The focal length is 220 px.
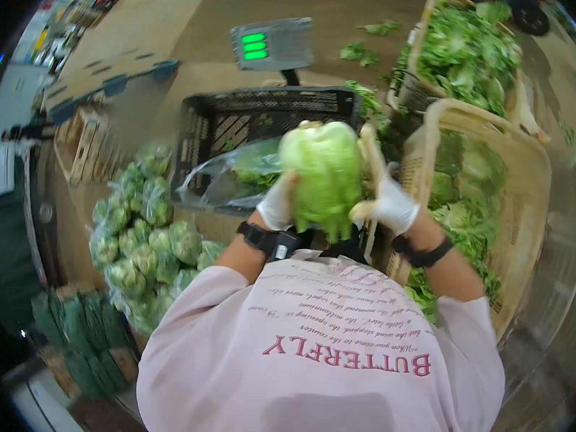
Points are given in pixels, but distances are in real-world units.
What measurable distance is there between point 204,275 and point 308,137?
0.266 m

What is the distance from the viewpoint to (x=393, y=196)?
29.1cm

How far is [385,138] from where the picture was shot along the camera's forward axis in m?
1.098

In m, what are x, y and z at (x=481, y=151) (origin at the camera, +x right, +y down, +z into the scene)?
(0.555, -0.194, 0.434)

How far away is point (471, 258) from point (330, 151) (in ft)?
1.630

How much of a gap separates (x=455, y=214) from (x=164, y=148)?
177.6 cm

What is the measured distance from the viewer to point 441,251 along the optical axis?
0.896ft

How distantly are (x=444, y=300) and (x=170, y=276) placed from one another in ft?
5.045

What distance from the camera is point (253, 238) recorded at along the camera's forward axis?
369mm

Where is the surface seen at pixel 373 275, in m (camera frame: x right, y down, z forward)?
(0.120, 0.084, 0.287)

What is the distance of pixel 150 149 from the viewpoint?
1.398 m

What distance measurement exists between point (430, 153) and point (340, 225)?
263 millimetres

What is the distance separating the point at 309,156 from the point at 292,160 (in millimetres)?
25

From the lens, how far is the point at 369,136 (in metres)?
0.290

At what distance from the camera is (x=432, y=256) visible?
0.279 meters

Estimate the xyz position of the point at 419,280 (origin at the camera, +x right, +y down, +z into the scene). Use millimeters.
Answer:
(342, 169, 486)

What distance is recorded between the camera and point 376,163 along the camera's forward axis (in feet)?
0.966

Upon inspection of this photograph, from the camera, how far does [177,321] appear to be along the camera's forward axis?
0.213 meters
